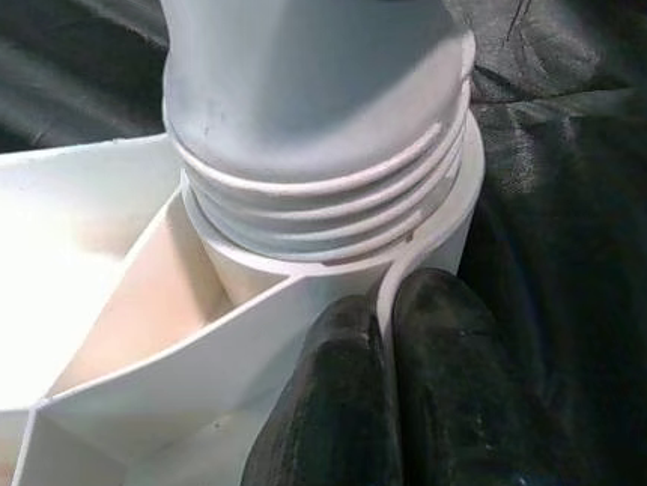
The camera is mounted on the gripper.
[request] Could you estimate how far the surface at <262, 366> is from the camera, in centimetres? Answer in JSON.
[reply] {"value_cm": 11.5}
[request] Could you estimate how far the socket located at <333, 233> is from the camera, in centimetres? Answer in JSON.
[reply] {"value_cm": 8.9}
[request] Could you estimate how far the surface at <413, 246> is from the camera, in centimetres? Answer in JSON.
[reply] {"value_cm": 9.2}
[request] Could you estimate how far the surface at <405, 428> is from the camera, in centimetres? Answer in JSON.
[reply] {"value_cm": 6.9}
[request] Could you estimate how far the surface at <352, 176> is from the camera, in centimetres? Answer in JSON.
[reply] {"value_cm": 8.1}
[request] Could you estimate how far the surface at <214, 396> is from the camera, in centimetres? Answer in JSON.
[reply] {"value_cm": 12.1}
